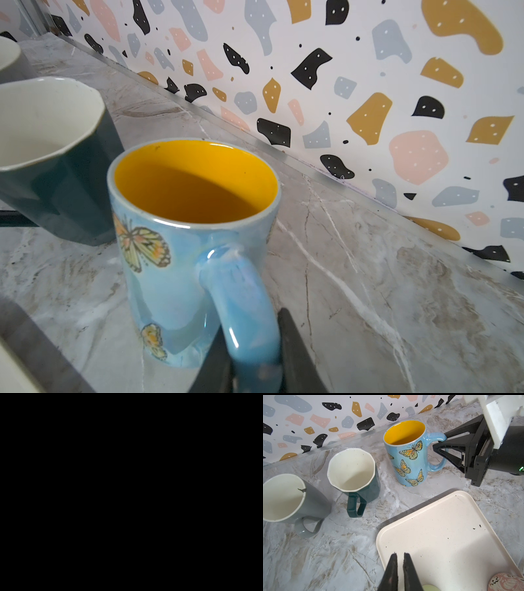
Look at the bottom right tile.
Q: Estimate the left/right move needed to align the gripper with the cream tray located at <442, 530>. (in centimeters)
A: For the cream tray located at <442, 530>: 10.4 centimeters to the right.
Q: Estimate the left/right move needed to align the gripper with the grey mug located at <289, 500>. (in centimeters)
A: For the grey mug located at <289, 500>: 23.0 centimeters to the left.
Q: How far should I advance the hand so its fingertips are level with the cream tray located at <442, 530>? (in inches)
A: 5.9 inches forward.
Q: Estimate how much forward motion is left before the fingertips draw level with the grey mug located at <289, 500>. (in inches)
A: Something like 5.7 inches.
